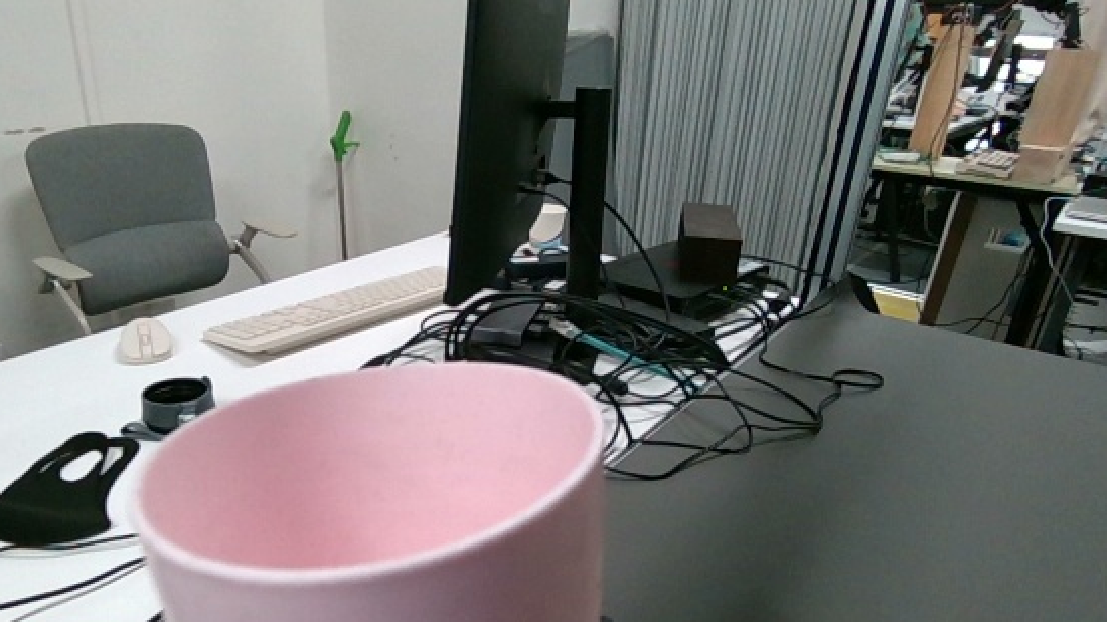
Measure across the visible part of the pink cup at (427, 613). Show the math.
Real size ≈ 5.6 cm
Endpoints: (166, 613), (598, 613)
Size in the image = 598 - 166 = 432 px
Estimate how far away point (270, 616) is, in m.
0.08
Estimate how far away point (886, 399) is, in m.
0.92
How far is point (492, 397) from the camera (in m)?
0.14
